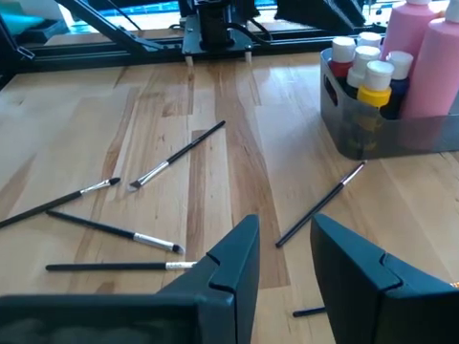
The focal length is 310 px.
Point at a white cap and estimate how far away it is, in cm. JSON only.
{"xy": [400, 57], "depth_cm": 32.7}
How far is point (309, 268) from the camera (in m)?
0.27
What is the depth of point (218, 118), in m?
0.43
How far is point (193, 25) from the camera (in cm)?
62.9
